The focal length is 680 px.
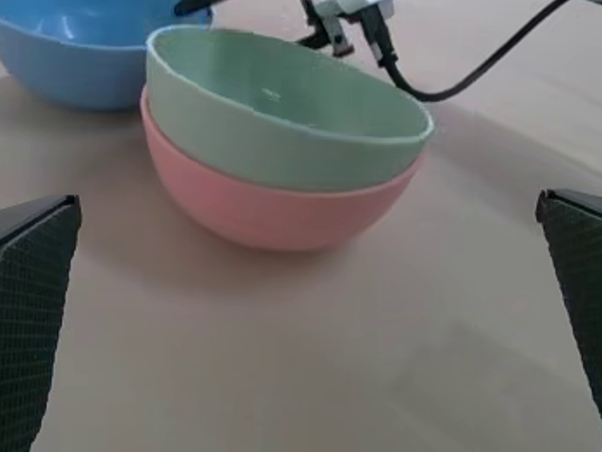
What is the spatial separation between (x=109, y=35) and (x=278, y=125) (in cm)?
22.6

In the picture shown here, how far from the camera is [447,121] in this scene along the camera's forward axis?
1.496 feet

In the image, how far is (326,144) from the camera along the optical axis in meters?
0.26

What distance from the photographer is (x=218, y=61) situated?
355 millimetres

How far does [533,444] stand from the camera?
0.27 metres

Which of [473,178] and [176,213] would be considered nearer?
[176,213]

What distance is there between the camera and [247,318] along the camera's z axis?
0.920 feet

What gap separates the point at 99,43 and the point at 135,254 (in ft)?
0.63

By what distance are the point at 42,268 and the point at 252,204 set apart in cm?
18.8

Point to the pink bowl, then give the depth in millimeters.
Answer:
(264, 209), 274 millimeters

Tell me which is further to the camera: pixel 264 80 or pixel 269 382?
pixel 264 80

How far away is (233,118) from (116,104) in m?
0.14

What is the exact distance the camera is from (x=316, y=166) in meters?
0.26

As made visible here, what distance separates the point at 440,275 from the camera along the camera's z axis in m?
0.33

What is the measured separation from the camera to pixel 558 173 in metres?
0.43

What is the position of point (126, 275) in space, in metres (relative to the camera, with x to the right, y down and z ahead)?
(-0.073, 0.020, 0.285)

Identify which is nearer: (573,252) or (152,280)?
(573,252)

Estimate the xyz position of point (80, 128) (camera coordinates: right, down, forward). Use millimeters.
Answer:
(-120, -53, 361)
